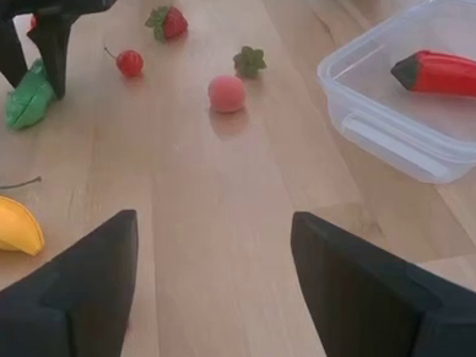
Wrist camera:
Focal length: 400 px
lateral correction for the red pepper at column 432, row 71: right
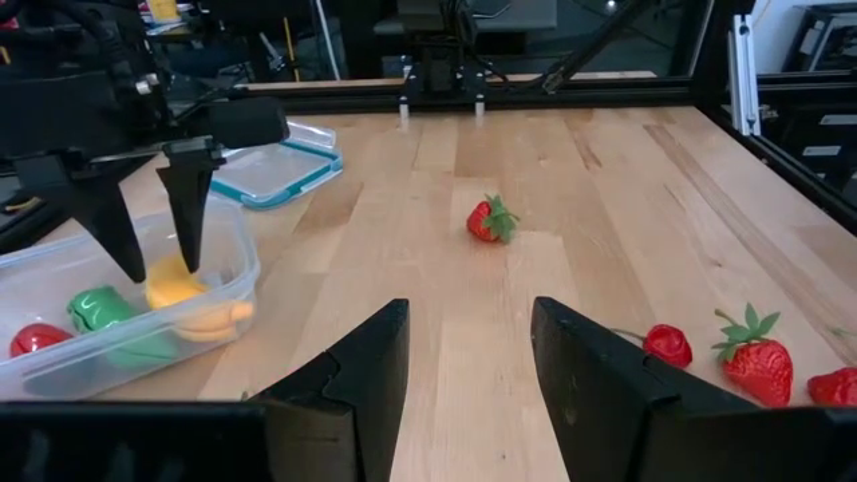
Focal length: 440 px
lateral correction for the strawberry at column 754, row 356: right
